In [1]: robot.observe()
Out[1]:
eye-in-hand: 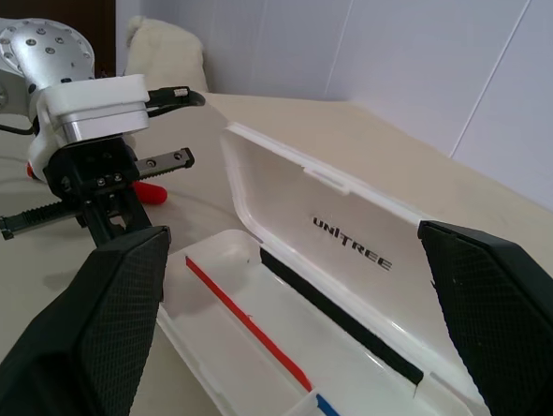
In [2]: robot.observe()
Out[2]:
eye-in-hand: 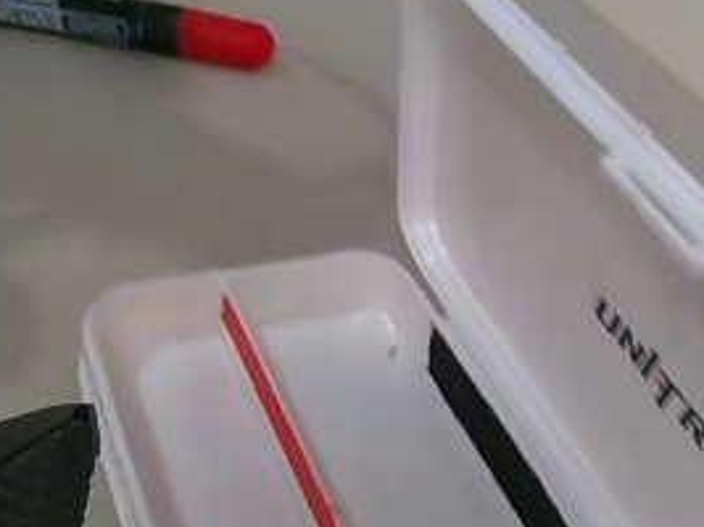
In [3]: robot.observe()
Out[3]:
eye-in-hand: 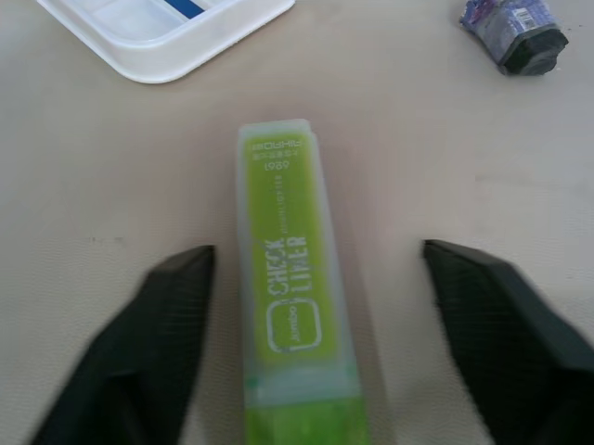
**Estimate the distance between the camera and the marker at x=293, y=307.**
80 millimeters

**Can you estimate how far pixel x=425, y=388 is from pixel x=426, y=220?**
47 millimeters

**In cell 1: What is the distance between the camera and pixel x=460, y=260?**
82 millimeters

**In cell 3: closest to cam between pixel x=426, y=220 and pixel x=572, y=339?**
Pixel x=572, y=339

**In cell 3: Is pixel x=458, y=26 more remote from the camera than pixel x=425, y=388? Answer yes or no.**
Yes

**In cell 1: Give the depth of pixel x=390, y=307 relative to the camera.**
258 millimeters

